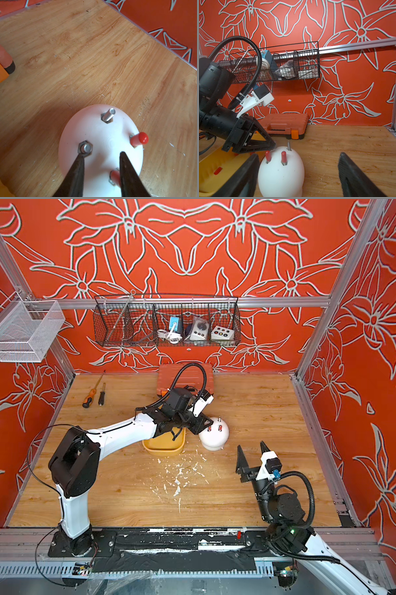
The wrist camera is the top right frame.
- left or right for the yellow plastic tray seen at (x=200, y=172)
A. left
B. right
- A
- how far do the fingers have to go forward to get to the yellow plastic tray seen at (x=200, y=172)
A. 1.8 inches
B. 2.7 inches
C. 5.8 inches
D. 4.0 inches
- C
